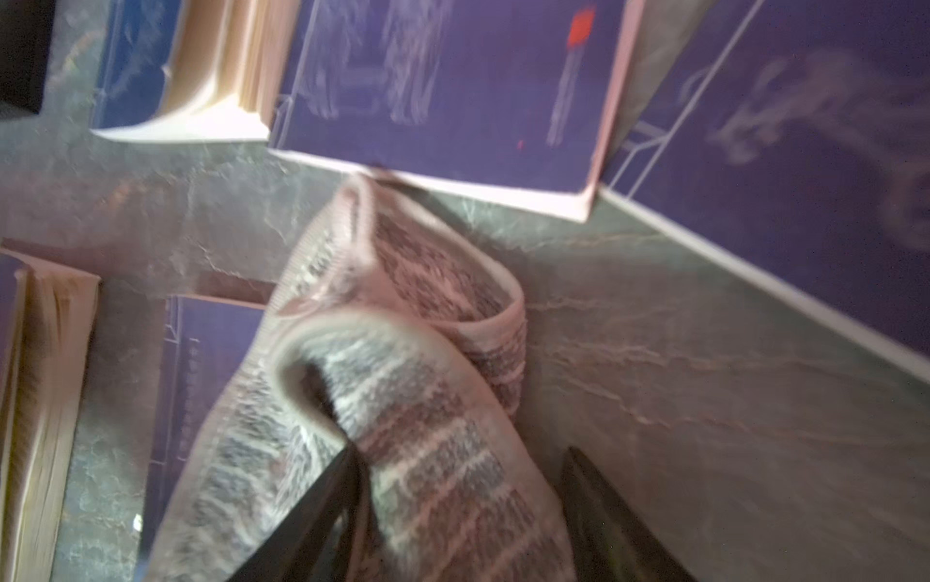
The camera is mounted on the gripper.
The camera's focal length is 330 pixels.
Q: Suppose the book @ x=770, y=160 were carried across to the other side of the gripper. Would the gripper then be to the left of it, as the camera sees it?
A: No
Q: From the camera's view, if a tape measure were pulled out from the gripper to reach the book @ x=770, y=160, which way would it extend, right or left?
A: Right
